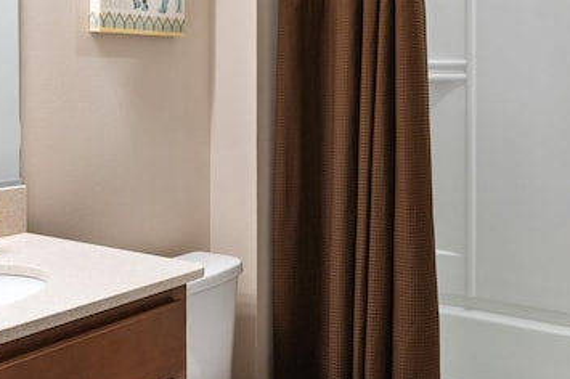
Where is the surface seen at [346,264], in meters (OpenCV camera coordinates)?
(0.17, 0.20, 2.14)

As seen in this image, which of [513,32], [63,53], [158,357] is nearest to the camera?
[158,357]

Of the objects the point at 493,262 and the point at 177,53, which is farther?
the point at 493,262

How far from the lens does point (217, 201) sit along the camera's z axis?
2.30 metres

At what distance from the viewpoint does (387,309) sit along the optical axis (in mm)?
2057

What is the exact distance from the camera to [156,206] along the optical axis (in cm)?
214

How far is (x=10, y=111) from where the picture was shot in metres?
1.76

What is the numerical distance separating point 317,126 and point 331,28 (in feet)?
0.91

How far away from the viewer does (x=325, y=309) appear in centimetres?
222

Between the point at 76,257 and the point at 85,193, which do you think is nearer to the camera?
the point at 76,257

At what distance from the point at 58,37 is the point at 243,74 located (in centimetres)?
55

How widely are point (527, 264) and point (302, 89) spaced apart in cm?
106

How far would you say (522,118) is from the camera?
268 cm

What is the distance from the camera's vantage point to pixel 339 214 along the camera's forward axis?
2.13 m

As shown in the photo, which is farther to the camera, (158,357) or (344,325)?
(344,325)

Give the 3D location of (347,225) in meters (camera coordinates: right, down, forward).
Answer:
(0.17, 0.10, 2.13)

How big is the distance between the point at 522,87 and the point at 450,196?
451 millimetres

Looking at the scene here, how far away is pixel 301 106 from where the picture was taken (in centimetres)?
221

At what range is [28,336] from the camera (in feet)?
3.81

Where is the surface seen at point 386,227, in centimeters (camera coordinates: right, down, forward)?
(26, 10, 205)

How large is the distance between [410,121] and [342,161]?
8.8 inches

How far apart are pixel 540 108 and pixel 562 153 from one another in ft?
0.55

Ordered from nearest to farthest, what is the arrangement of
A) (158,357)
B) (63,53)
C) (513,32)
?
(158,357), (63,53), (513,32)
